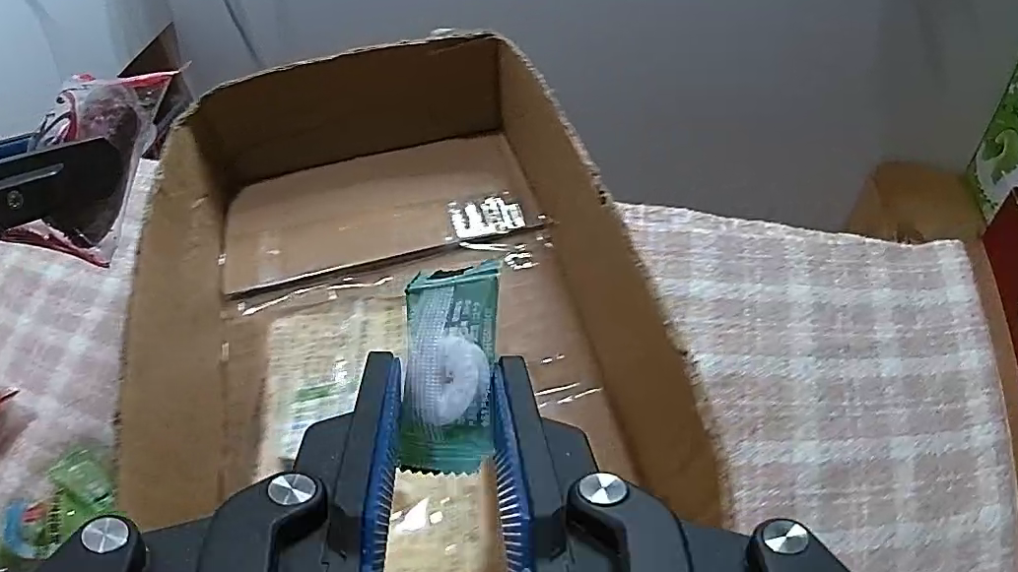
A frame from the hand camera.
| length of the green mint packet at [458, 301] | 41 millimeters |
| width across the green mint packet at [458, 301] | 17 millimeters |
| deeper object, the green mint packet at [458, 301] vs the cardboard box at [354, 172] | the cardboard box |
